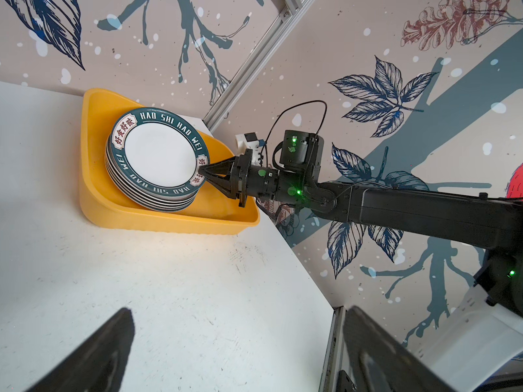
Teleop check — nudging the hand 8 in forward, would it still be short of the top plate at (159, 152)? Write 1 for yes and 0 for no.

1

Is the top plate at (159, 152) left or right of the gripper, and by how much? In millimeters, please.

145 mm to the left.

